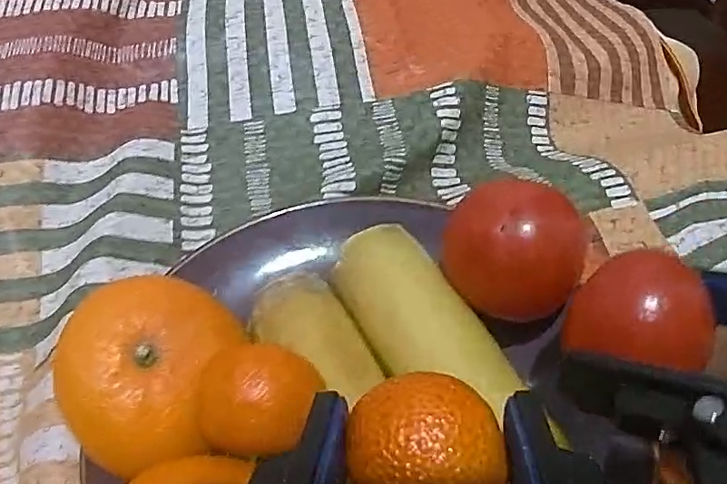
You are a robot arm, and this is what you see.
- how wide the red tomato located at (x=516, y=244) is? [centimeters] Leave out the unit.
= 4.7
